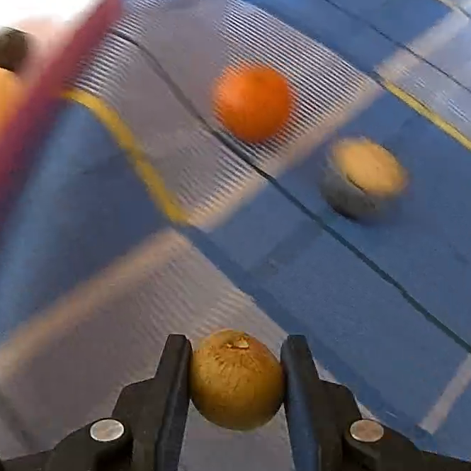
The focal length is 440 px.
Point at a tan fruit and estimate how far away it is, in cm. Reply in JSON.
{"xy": [234, 374], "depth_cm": 10.2}
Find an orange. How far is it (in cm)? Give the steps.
Location: (250, 95)
Endpoints: (213, 103), (292, 103)
Span in pixels = 292 - 213 = 79 px
Physical span: about 3.9 cm
Depth = focal length * physical span / span in pixels = 440 * 3.9 / 79 = 21.7 cm
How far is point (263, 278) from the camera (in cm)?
18.6
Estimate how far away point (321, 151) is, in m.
0.22
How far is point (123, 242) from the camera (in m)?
0.18
